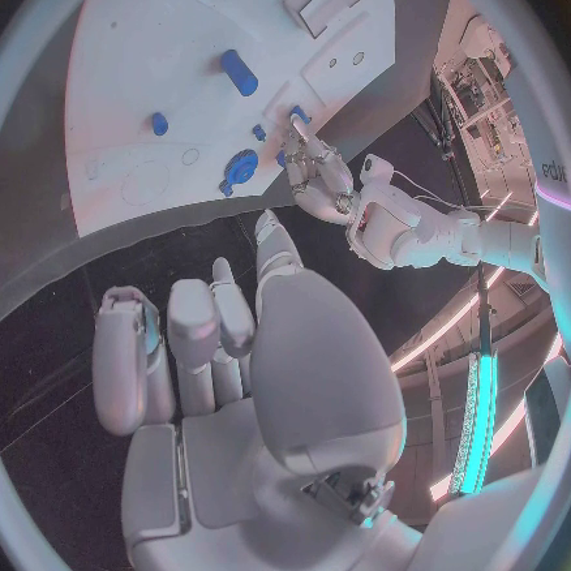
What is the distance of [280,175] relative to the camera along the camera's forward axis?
41.1cm

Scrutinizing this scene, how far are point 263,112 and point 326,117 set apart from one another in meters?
0.159

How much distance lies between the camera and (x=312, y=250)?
0.992 meters

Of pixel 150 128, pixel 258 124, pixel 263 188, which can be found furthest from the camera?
pixel 263 188

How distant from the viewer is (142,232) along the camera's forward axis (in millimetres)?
229

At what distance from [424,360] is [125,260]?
11.259 ft

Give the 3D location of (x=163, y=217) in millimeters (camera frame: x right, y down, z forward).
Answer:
(-202, -94, 242)

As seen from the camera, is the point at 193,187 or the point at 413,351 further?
the point at 413,351

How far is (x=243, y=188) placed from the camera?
1.159 feet

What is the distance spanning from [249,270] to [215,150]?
753mm

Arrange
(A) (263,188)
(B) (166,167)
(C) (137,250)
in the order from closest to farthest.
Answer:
(B) (166,167) → (A) (263,188) → (C) (137,250)

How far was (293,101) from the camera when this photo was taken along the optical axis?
199 mm

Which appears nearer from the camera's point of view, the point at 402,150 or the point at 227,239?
the point at 402,150

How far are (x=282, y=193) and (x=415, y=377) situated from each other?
9.946 feet

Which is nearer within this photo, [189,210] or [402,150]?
[189,210]

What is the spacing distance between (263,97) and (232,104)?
0.046m

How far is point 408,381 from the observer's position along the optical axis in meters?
2.264

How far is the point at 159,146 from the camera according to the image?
13.7 cm

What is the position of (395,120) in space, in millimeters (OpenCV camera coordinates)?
(404, -474, 461)

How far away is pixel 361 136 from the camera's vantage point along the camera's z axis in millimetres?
464

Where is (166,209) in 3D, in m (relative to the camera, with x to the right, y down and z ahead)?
(-0.187, -0.099, 0.229)

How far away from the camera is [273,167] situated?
1.161ft

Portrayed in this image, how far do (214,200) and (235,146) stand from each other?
0.375 ft
